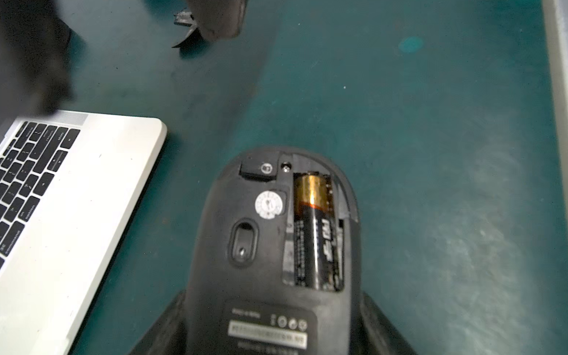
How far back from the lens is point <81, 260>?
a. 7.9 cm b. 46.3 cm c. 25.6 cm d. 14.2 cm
d. 14.2 cm
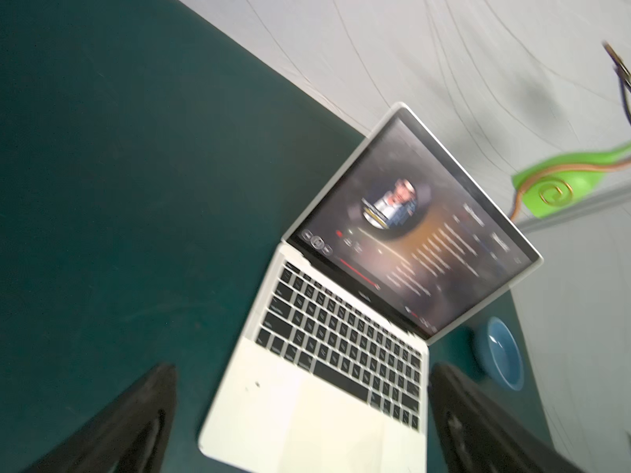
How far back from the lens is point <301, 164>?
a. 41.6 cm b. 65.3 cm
a. 41.6 cm
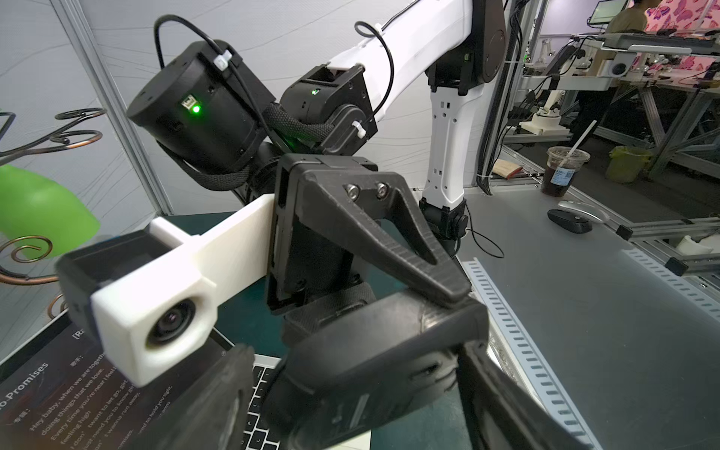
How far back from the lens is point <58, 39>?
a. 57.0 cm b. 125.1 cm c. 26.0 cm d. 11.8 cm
a. 57.0 cm
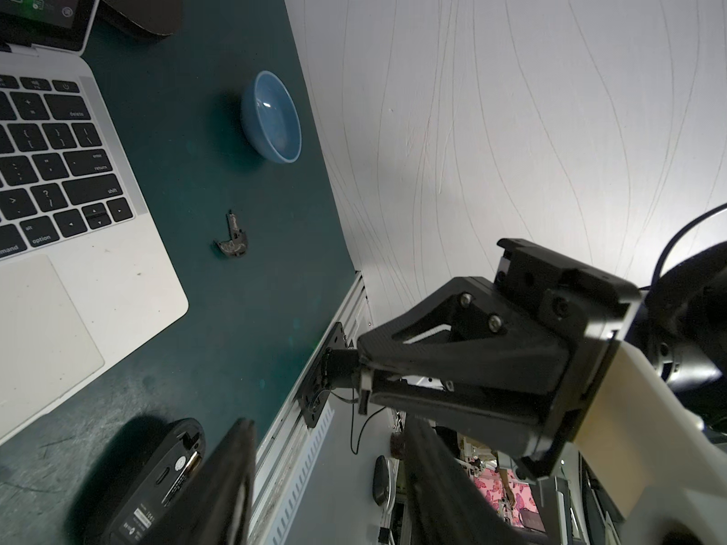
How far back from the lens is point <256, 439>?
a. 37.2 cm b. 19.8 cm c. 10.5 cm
a. 37.2 cm
